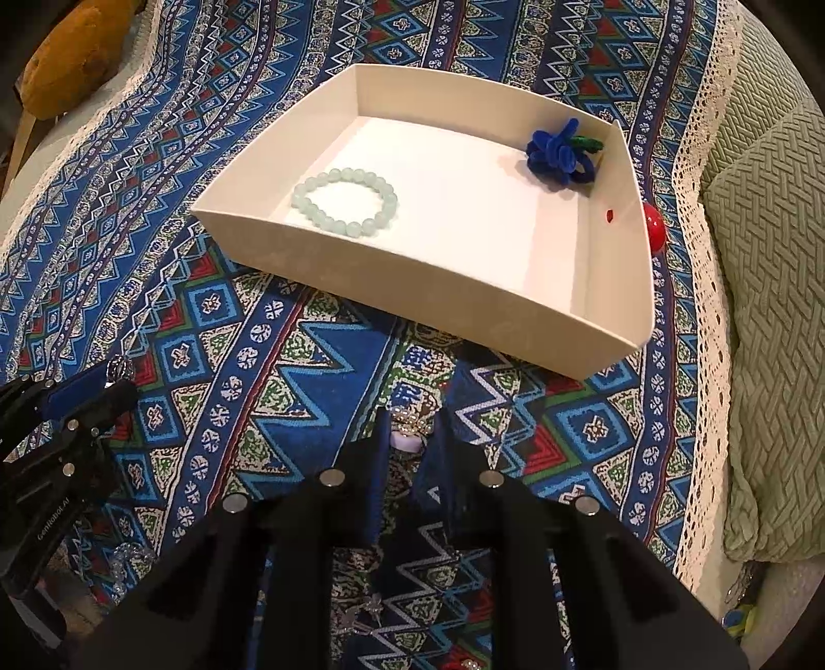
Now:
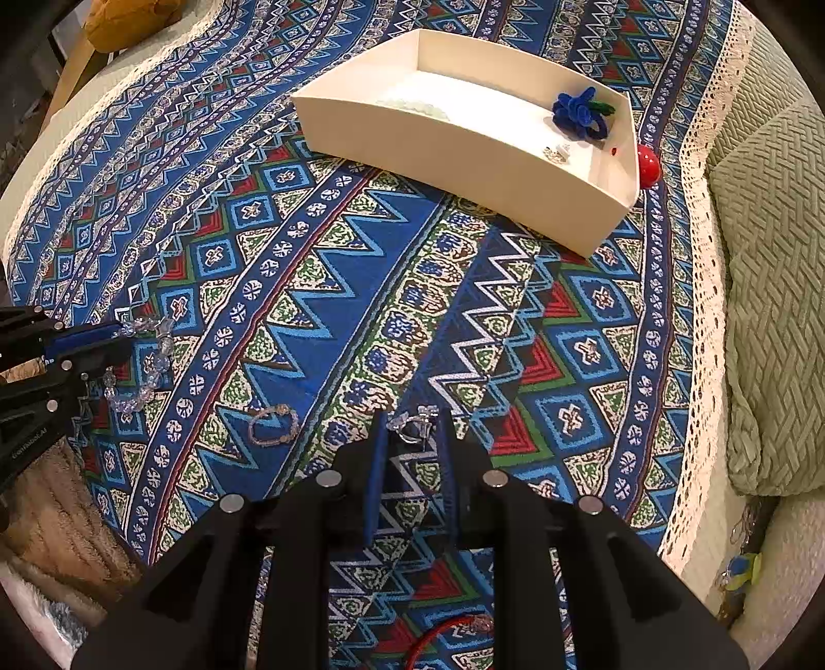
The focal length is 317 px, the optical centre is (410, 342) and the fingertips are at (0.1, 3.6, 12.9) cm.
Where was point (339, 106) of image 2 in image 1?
[243, 221]
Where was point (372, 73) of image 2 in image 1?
[304, 125]
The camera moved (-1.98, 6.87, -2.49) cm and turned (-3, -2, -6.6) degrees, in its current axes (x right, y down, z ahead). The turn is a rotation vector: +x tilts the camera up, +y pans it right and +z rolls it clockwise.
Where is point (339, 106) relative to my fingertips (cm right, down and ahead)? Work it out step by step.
Same point in image 1: (243, 221)
Lens distortion: too large to triangulate
Depth by eye ≈ 13.9 cm
Right of the camera ≈ -4.0 cm
Down from the camera ≈ -13.3 cm
From the fingertips = (right, down, depth) - fingertips = (-4.0, -13.3, 13.9) - (0.1, 3.6, 12.9) = (-4.1, -16.9, 1.0) cm
Between the fingers? no
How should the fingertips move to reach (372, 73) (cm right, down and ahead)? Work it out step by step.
Same point in image 1: (304, 125)
Lens distortion: too large to triangulate
Depth by eye ≈ 18.2 cm
Right of the camera ≈ -3.0 cm
Down from the camera ≈ -21.4 cm
From the fingertips = (right, down, depth) - fingertips = (-3.0, -21.4, 18.2) - (0.1, 3.6, 12.9) = (-3.1, -25.0, 5.3) cm
Between the fingers? no
